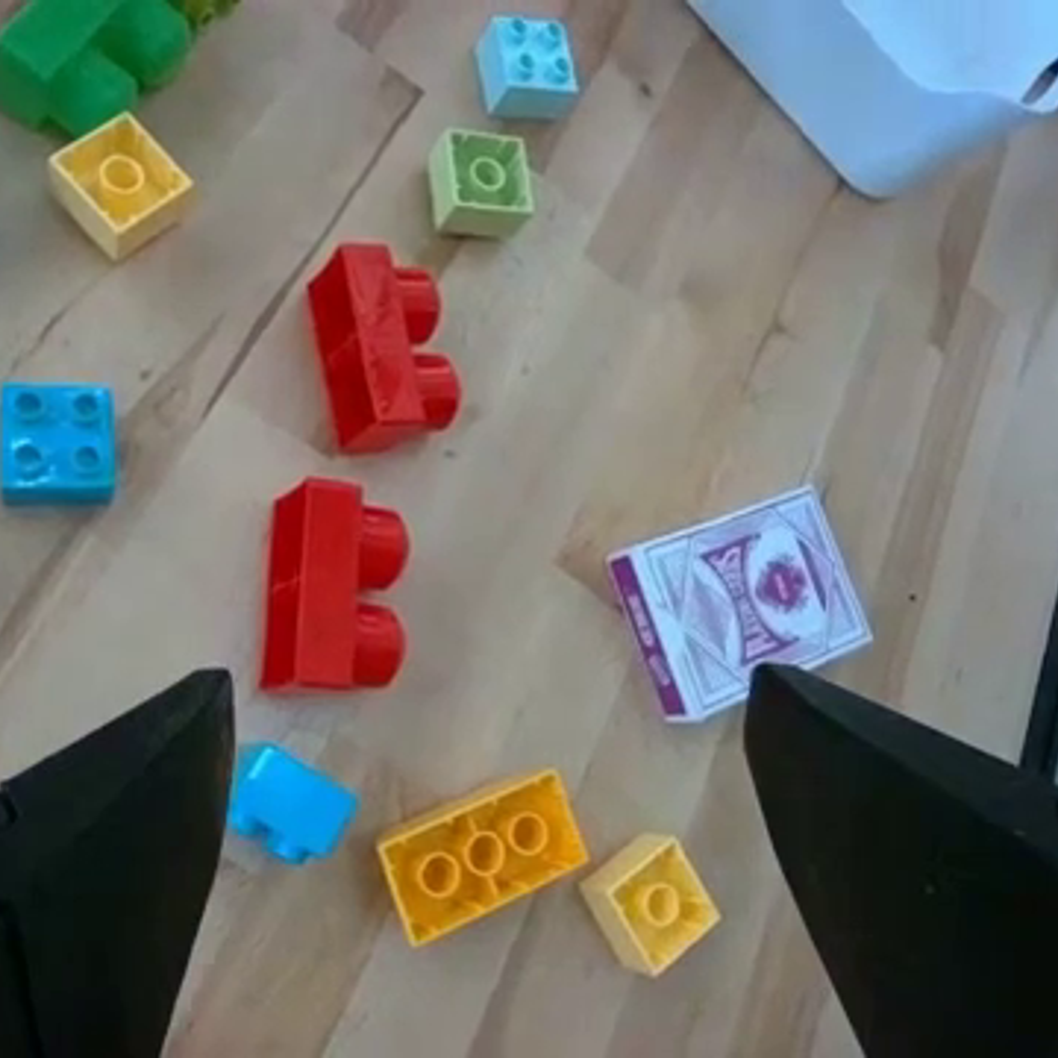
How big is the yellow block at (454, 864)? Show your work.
Physical size ~ 6.3 cm
Edges: (392, 892), (571, 815)
Apparent size = sqrt((571 - 392)**2 + (892 - 815)**2) = 195 px
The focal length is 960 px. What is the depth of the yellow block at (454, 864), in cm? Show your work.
Distance = focal length * physical size / apparent size = 960 * 6.3 / 195 = 31.0 cm
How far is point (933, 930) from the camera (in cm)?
7.5
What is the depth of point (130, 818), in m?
0.076
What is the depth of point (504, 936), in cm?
31.1
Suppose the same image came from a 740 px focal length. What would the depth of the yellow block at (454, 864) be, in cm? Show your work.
Distance = focal length * physical size / apparent size = 740 * 6.3 / 195 = 23.9 cm
